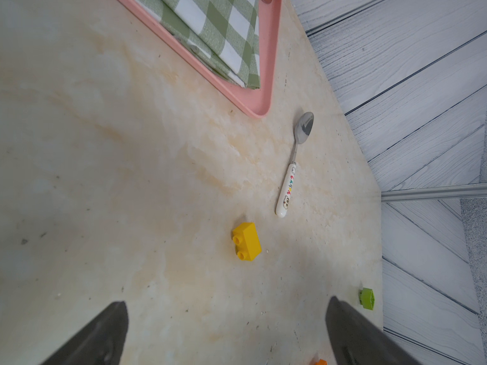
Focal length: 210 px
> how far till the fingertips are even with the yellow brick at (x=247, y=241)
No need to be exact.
about 11 centimetres
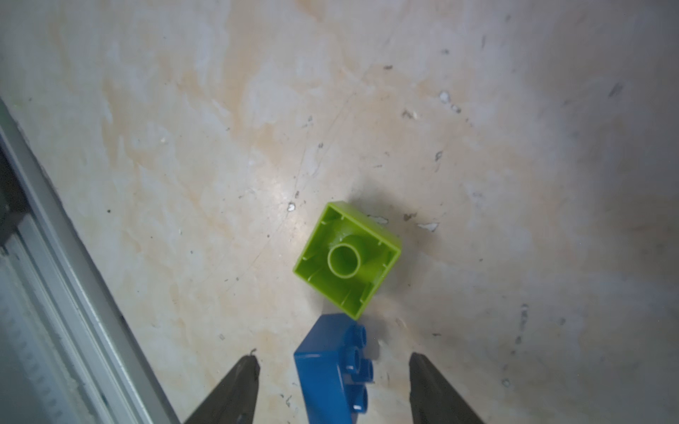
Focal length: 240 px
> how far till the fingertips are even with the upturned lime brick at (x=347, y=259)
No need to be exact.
about 2 centimetres
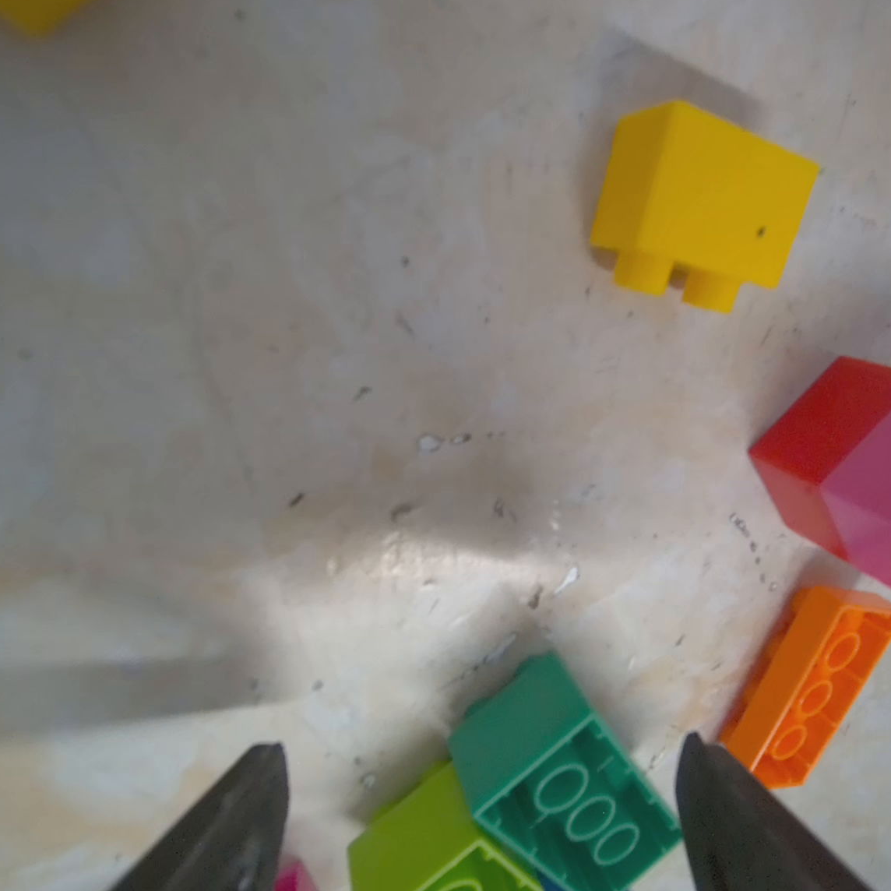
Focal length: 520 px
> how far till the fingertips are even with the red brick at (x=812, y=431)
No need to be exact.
about 5 centimetres
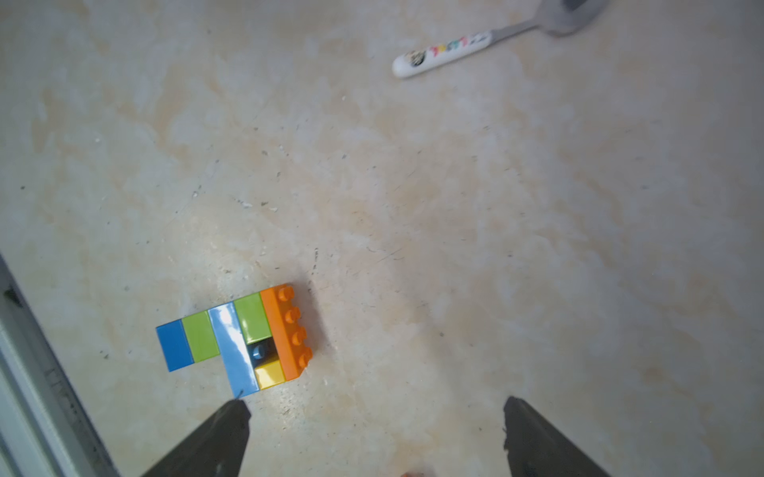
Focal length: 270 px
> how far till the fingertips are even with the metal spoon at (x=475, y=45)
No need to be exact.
about 20 centimetres
